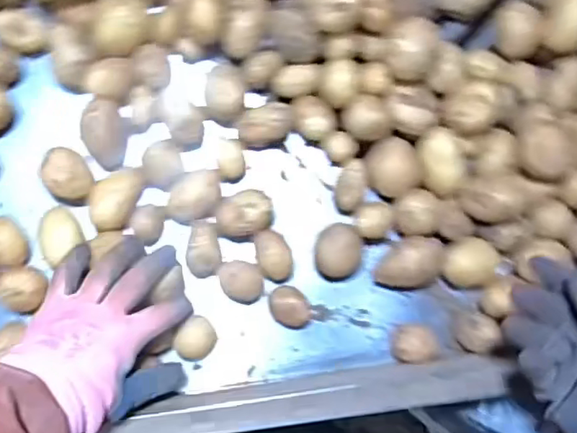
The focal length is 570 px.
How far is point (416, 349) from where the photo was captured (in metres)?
0.51

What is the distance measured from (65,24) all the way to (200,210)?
20.9cm

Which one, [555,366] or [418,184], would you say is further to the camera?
[418,184]

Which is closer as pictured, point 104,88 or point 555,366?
point 555,366

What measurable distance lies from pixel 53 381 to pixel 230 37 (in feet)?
1.07

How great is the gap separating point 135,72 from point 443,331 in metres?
0.37

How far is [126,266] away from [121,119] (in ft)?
0.46

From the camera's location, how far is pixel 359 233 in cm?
51.3

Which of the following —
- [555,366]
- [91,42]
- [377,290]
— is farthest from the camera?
[377,290]

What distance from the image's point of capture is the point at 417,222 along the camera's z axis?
20.18 inches

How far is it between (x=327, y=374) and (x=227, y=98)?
0.27 metres

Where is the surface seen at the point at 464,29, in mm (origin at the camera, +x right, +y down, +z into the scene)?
(170, -183, 575)

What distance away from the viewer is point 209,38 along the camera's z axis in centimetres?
50.7

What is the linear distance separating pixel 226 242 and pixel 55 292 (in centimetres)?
16.1

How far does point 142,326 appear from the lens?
43.4cm

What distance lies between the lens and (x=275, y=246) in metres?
0.53

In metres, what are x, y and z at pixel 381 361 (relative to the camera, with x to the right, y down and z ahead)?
(0.083, 0.132, 0.536)

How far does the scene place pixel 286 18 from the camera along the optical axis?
19.61 inches

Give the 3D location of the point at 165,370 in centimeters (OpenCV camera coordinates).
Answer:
(-10.0, 12.5, 45.7)

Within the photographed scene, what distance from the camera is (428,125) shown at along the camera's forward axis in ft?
1.73

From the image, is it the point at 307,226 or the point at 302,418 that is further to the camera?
the point at 307,226

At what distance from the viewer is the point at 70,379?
38.7 cm

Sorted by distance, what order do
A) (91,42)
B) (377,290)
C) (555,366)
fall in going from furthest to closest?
(377,290)
(91,42)
(555,366)
